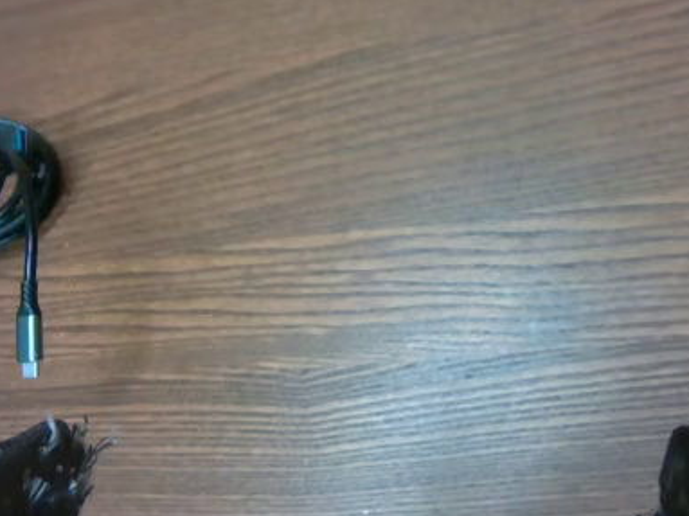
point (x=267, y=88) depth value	36.5 cm
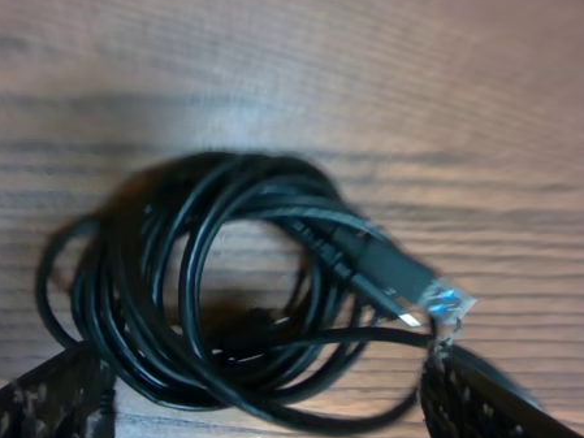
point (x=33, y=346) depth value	14.8 cm
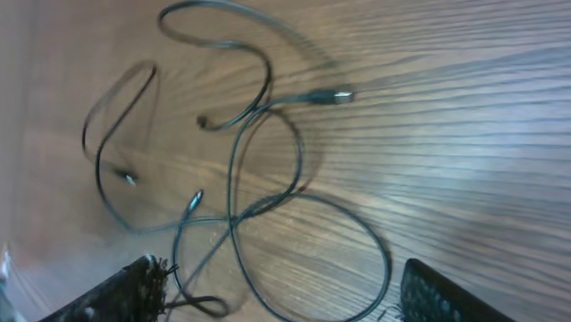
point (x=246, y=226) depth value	34.6 cm
